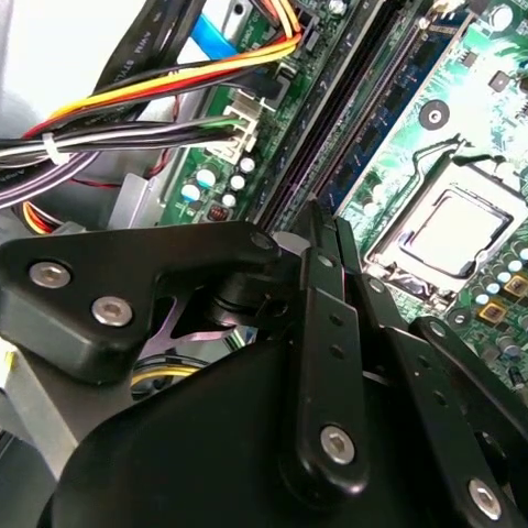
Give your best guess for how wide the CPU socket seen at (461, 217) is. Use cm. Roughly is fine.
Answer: 7cm
